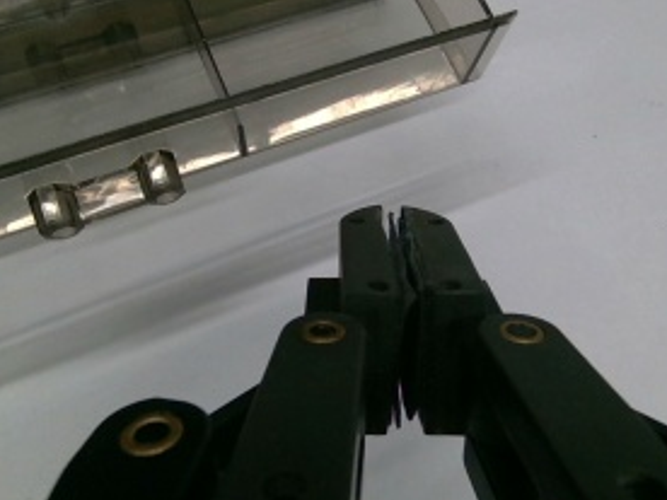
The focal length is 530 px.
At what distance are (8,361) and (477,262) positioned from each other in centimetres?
15.0

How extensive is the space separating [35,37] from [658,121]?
225 mm

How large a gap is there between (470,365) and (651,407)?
0.391ft

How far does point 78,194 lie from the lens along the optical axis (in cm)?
12.9

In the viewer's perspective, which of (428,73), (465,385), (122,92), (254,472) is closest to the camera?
(254,472)

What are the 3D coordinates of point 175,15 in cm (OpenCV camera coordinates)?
(-5.5, -8.2, 18.5)

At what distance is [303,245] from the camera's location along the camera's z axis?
17.7 cm

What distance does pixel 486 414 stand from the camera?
7.5 cm

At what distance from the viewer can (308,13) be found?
0.666ft

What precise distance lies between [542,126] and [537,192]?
0.028 meters

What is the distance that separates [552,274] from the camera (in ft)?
0.579

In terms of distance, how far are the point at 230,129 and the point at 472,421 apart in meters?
0.092

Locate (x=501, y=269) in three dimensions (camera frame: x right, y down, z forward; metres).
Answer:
(0.057, 0.007, 0.177)

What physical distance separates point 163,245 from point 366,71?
8.9cm

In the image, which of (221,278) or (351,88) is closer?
(351,88)

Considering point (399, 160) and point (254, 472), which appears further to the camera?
point (399, 160)

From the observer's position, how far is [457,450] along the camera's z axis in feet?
0.510

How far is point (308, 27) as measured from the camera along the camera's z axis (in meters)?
0.201

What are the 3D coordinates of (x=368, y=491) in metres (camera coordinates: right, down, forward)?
(0.010, 0.070, 0.150)

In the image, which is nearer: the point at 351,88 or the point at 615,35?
the point at 351,88

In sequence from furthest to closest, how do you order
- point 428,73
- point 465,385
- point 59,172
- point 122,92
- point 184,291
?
point 122,92 → point 184,291 → point 428,73 → point 59,172 → point 465,385

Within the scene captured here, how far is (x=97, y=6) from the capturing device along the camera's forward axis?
170mm

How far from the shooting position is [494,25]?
135mm
